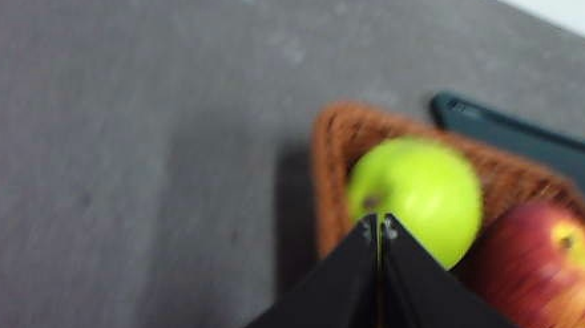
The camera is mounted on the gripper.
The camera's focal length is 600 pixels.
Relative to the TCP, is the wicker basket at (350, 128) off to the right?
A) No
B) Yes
A
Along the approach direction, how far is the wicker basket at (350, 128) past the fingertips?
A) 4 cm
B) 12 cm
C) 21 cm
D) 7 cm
C
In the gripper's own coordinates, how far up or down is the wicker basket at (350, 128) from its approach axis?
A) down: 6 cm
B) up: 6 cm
A
